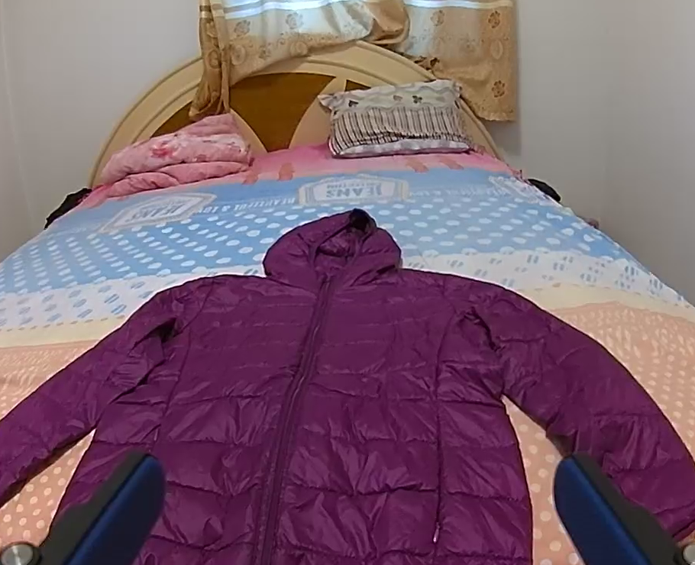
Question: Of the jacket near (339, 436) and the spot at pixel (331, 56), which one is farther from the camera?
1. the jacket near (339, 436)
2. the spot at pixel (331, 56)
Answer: 2

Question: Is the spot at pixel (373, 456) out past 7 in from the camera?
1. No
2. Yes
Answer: 2

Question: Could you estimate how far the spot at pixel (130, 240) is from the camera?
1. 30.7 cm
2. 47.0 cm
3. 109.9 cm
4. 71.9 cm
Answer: 3

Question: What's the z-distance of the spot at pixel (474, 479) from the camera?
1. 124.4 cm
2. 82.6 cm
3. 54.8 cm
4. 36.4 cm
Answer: 4

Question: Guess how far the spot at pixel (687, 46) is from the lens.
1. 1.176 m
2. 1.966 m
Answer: 1

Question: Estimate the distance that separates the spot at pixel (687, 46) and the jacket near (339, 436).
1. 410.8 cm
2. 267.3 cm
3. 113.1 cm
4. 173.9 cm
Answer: 4

